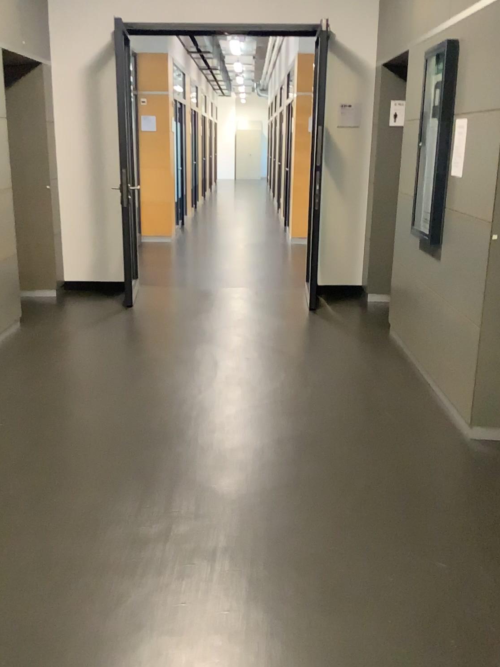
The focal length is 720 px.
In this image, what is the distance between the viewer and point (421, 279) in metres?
4.51

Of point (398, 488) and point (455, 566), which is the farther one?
point (398, 488)

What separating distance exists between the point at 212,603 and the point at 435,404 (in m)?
2.19

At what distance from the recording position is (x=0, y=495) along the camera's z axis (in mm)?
2974

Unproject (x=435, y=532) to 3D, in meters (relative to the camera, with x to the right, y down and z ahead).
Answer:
(0.71, 0.77, 2.77)

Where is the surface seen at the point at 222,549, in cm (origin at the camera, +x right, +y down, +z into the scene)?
(-10, 79, 262)

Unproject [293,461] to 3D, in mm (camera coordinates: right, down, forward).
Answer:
(204, 602, 3367)

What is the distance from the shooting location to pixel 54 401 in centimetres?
408

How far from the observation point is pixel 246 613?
7.46 ft

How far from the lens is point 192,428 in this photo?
12.3 feet

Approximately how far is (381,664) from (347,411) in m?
2.02

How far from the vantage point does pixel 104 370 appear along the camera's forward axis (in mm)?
4603

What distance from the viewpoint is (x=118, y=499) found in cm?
297

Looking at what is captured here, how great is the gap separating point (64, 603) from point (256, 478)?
43.9 inches

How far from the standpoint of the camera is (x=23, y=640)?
2121 mm

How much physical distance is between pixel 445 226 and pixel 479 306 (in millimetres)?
775

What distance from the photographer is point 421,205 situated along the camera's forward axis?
4.51 metres

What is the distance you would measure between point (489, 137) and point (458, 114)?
538mm

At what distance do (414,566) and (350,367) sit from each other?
2.30 metres
